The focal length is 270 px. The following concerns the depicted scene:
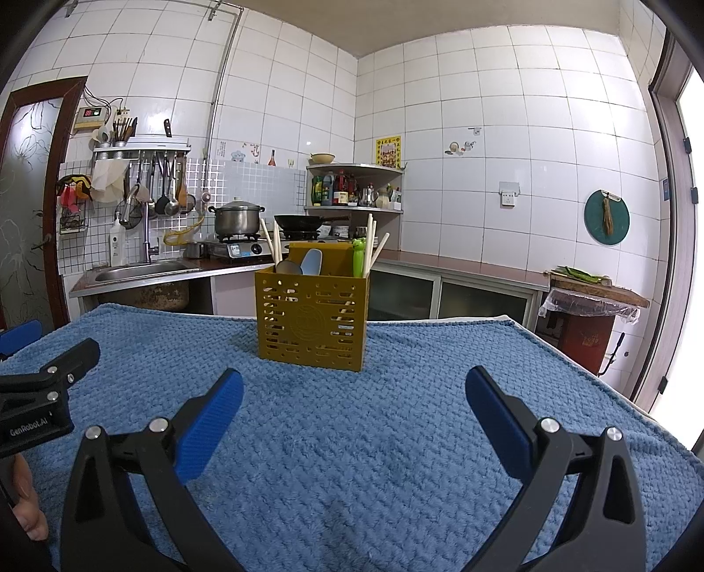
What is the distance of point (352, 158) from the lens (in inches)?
89.67

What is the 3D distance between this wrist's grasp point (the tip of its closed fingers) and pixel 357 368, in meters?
0.24

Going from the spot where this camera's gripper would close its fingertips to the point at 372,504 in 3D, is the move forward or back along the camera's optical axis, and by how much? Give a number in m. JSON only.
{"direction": "forward", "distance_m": 0.026}

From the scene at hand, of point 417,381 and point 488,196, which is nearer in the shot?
point 417,381

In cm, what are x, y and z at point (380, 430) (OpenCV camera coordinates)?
(2.8, 14.2, 24.6)

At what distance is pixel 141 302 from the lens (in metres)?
0.83

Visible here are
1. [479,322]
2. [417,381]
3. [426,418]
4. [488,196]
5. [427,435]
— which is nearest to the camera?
[427,435]

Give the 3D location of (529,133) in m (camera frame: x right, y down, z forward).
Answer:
(1.170, -1.035, 1.290)

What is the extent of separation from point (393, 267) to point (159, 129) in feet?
5.33

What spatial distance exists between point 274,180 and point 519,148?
170.8cm

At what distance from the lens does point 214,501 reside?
0.452ft

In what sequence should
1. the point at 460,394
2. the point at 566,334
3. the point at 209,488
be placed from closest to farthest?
1. the point at 209,488
2. the point at 460,394
3. the point at 566,334

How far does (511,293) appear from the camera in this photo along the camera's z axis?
1.09 meters

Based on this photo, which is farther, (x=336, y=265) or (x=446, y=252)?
(x=446, y=252)

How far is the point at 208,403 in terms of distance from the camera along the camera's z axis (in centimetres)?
7.1

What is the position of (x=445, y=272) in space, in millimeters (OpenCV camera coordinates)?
(466, -84, 1306)

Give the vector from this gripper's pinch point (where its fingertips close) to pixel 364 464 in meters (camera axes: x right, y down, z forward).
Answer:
(0.009, 0.115, 0.069)

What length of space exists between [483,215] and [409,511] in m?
1.84

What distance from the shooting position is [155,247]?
1114 mm

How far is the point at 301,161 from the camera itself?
6.199ft

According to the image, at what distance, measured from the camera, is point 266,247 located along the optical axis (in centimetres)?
124.4

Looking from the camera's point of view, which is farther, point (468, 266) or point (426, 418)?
point (468, 266)

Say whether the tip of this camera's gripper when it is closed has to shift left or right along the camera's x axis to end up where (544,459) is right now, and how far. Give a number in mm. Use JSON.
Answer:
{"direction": "right", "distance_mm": 48}

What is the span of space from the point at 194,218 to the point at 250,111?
827 millimetres

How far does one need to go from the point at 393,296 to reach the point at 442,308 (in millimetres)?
317

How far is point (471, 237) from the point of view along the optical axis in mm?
1722

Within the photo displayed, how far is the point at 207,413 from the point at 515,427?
9.3 centimetres
